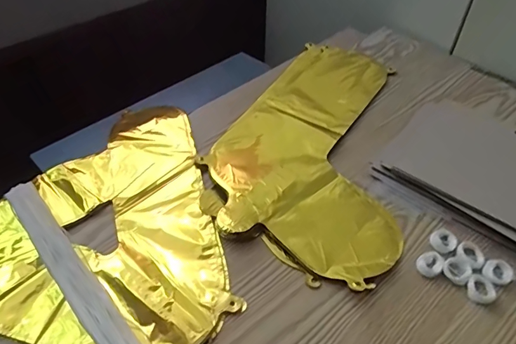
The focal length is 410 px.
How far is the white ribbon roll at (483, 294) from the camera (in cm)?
37.3
